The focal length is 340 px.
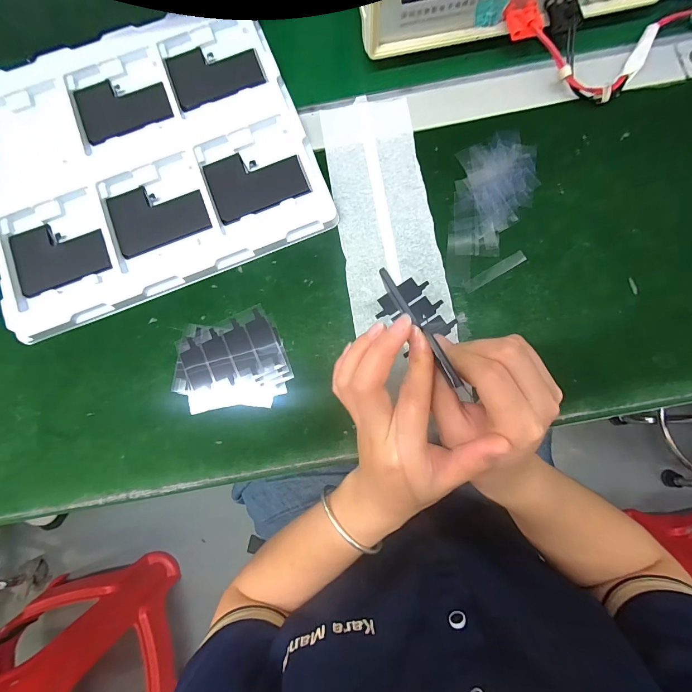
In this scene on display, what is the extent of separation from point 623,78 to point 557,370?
0.954 feet

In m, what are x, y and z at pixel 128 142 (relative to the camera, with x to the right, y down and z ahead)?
(-0.215, -0.202, 0.333)

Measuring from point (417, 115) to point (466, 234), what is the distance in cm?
13.1

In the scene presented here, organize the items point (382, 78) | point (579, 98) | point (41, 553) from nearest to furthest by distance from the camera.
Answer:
point (579, 98)
point (382, 78)
point (41, 553)

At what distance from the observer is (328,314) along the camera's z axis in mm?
310

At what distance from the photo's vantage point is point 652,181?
315 mm

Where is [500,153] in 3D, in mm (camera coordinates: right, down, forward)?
(150, -186, 324)

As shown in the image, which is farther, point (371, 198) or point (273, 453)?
point (371, 198)

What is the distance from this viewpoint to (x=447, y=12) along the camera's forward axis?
0.305m

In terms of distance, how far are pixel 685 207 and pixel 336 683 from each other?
18.25 inches

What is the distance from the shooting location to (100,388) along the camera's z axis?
31.1 centimetres

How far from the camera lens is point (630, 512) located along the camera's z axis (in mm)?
921

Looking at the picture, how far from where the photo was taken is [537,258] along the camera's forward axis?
1.012ft

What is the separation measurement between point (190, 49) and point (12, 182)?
0.224 metres

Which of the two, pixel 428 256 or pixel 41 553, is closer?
pixel 428 256

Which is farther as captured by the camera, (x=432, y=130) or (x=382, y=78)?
(x=382, y=78)

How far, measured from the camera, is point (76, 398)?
30.9 centimetres

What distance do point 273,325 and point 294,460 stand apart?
123 millimetres

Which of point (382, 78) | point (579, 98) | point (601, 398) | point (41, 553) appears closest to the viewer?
point (601, 398)

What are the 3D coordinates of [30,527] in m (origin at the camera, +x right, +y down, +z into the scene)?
(-0.927, 0.532, 0.985)

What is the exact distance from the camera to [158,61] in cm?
34.4

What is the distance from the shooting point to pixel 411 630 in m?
0.226

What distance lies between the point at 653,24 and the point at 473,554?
0.519 meters
